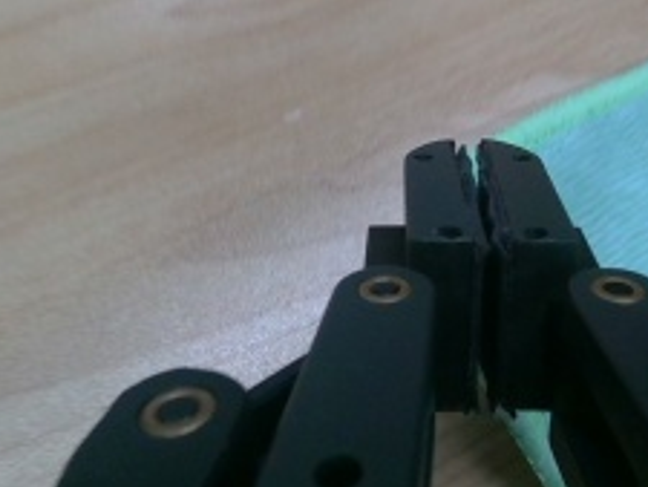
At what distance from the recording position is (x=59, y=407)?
0.377ft

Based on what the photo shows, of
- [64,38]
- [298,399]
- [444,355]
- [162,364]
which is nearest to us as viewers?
[298,399]

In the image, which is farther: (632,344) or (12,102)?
(12,102)

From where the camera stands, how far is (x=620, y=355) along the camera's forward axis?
6.2 centimetres

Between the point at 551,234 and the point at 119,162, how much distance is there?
8.9 cm

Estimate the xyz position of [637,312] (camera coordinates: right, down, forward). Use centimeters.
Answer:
(3.6, 0.8, 6.8)

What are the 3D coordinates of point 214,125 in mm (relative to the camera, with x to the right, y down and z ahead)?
(-22, -25, 136)

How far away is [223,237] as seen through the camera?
4.99 inches

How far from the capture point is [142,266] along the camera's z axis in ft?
0.41

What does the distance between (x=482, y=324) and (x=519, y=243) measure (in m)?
0.01

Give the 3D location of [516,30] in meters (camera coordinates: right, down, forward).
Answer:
(0.048, -0.053, 0.148)

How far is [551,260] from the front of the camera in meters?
0.08

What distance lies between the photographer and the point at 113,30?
0.475ft

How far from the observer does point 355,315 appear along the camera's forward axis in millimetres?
73

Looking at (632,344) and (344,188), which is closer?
(632,344)

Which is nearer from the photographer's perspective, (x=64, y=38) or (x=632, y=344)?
(x=632, y=344)

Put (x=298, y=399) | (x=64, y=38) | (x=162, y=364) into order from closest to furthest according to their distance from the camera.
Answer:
(x=298, y=399) < (x=162, y=364) < (x=64, y=38)

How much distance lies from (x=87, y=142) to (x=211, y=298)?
0.04 m

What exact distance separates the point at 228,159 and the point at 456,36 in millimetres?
63

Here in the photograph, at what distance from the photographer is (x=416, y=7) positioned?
0.15 meters

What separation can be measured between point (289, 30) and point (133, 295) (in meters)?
0.07

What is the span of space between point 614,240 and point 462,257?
0.05 metres

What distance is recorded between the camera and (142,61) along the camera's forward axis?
0.465 ft
